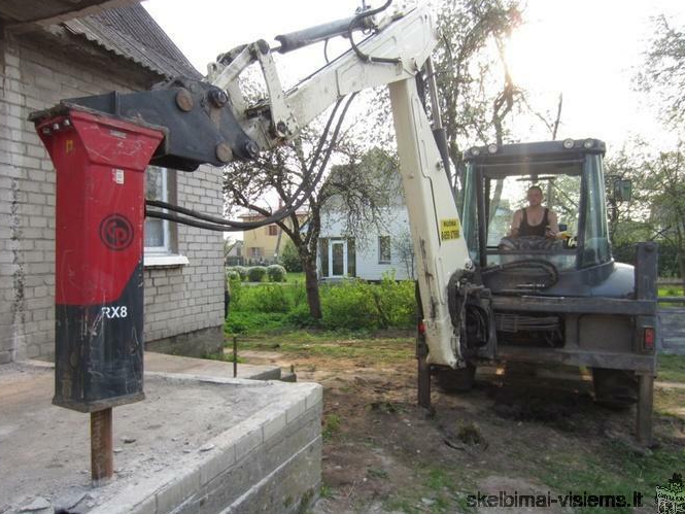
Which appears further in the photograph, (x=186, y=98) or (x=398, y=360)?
(x=398, y=360)

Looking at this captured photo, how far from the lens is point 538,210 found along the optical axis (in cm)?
579

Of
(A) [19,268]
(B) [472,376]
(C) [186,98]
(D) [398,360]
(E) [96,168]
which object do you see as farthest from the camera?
(D) [398,360]

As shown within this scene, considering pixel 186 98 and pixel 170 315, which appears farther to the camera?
pixel 170 315

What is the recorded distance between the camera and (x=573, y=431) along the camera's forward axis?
197 inches

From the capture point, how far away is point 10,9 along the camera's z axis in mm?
4440

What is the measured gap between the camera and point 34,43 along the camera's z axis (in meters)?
5.07

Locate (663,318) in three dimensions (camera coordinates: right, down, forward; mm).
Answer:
(6161, 1184, 9937)

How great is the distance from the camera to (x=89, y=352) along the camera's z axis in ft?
6.42

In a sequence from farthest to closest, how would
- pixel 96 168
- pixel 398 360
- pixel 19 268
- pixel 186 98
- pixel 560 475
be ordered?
pixel 398 360 > pixel 19 268 > pixel 560 475 > pixel 186 98 > pixel 96 168

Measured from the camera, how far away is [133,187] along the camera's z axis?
210cm

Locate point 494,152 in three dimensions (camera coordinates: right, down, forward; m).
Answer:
(1.69, -1.15, 5.78)

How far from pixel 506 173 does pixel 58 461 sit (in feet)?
16.6

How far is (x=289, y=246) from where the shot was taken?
35875mm

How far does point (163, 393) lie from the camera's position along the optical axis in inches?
145

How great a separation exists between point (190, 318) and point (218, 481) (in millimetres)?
5047

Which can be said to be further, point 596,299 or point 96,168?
point 596,299

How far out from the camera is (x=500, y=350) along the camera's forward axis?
5.10m

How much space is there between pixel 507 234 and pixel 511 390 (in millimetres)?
1862

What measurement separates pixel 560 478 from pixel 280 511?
2323 millimetres

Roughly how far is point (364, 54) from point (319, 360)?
18.8ft

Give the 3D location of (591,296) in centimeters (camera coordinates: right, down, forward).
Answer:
(243, 38, 505)

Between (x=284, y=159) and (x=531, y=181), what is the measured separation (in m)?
7.98
